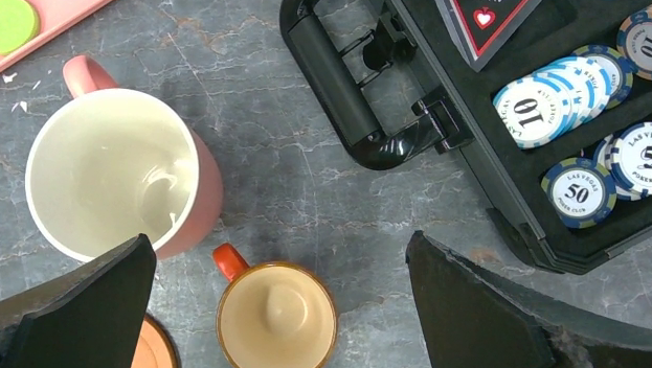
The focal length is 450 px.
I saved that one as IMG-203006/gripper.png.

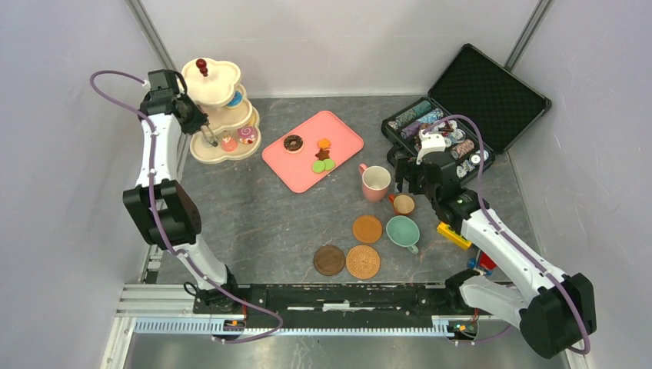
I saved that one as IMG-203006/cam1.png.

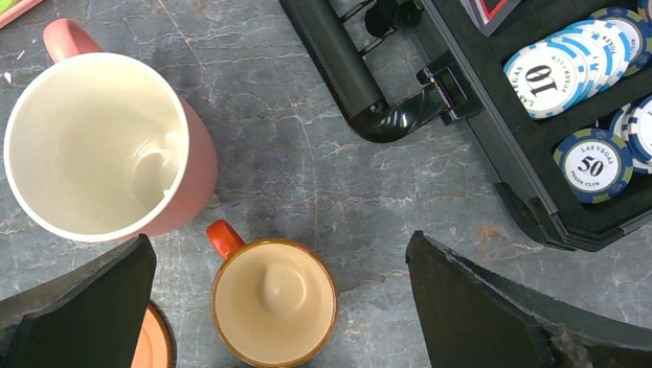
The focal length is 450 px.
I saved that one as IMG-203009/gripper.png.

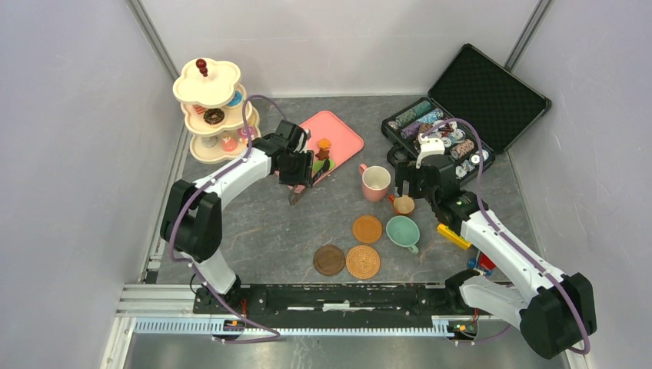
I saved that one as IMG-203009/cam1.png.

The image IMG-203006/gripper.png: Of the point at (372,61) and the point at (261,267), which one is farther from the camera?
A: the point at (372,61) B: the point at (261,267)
A
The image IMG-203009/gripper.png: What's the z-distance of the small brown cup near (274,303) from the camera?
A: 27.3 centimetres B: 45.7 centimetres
A
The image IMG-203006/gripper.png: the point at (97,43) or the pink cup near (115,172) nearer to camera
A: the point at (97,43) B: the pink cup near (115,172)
B
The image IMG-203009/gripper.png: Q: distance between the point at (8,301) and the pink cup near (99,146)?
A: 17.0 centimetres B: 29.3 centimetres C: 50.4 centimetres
A
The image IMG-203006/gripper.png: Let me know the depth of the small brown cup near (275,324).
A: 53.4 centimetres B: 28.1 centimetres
B
